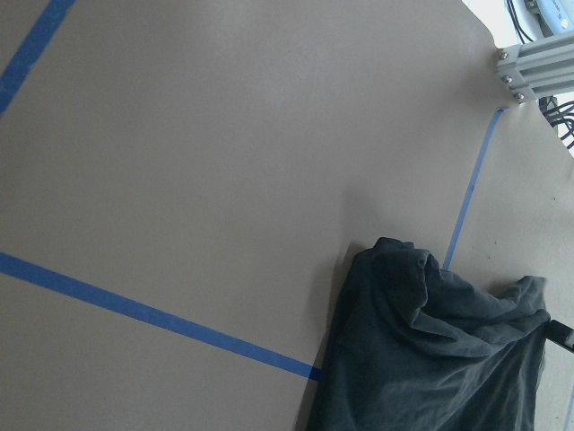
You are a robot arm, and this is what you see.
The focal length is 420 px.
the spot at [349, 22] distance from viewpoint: 0.35 metres
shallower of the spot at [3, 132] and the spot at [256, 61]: The spot at [3, 132]
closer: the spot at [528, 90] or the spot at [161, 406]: The spot at [161, 406]
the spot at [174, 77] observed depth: 0.27 metres
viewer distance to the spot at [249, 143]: 0.30 metres
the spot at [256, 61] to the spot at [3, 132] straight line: 0.17 metres
